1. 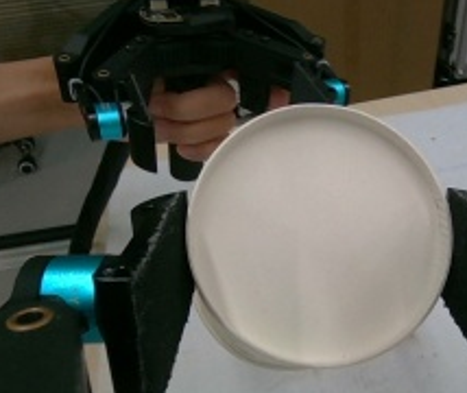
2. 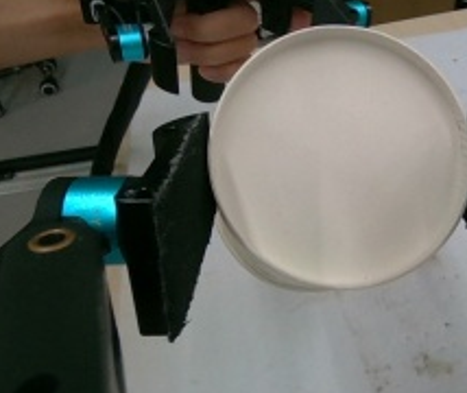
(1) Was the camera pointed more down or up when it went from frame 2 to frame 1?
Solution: up
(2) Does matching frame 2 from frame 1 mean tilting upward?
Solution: no
